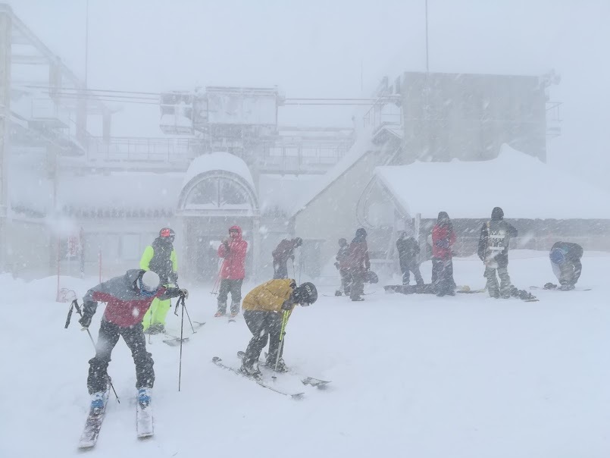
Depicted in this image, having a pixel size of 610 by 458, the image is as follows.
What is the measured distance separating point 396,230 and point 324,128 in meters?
17.5

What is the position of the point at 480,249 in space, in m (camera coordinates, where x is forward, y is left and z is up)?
(9.07, -3.61, -0.41)

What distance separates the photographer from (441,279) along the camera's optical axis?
9977 mm

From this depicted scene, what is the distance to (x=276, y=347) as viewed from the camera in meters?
5.99

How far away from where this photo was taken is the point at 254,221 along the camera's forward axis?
63.5 ft

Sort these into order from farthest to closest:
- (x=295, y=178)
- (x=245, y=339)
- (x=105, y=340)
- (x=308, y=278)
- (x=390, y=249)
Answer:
(x=295, y=178) > (x=308, y=278) > (x=390, y=249) > (x=245, y=339) > (x=105, y=340)

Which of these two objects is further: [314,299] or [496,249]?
[496,249]

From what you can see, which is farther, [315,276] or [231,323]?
[315,276]

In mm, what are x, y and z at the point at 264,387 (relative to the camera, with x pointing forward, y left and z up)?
(5367, 497, -1928)

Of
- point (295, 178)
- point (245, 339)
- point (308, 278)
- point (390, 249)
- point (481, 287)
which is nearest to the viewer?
point (245, 339)

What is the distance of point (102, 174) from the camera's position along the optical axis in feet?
86.9

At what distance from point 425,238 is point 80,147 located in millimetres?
20386

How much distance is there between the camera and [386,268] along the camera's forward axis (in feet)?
53.9

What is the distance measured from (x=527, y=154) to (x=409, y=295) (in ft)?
48.3

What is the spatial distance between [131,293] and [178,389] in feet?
5.07

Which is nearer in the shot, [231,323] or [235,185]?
[231,323]

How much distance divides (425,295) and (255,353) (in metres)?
5.77

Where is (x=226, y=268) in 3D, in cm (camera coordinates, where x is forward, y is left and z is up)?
(932, 166, -82)

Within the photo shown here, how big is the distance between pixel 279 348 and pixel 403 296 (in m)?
5.60

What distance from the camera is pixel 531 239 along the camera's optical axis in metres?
17.1

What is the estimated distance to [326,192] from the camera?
2092 cm

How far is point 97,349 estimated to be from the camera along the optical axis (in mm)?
4844

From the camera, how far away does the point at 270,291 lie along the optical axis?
19.2ft
